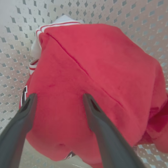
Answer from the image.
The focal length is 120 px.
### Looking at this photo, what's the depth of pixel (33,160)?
Maybe 18.0cm.

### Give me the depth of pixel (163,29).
15.0cm.

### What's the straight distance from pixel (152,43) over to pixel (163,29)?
About 2.4cm, straight-line.

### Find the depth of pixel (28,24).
Roughly 14.0cm from the viewpoint.

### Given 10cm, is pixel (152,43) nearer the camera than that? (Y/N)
N

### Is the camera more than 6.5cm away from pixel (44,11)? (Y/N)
Y

